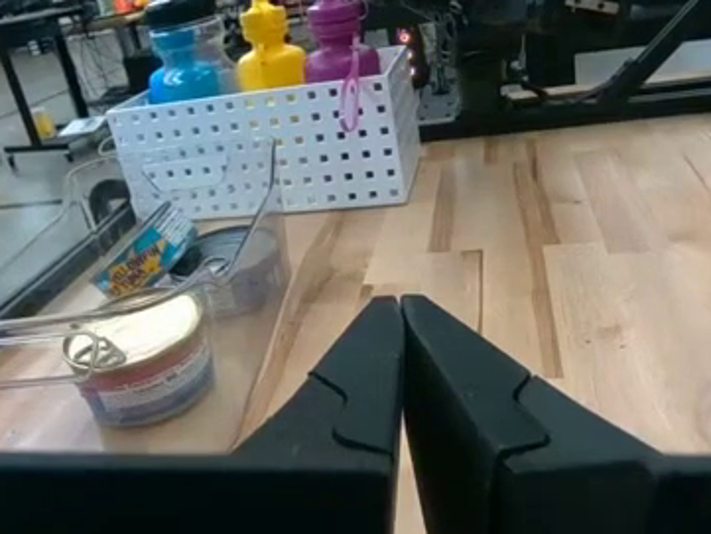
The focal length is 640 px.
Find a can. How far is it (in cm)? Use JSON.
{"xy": [146, 361], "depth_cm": 34.9}
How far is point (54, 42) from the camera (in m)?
4.594
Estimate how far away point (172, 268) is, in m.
0.462
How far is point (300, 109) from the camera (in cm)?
57.8
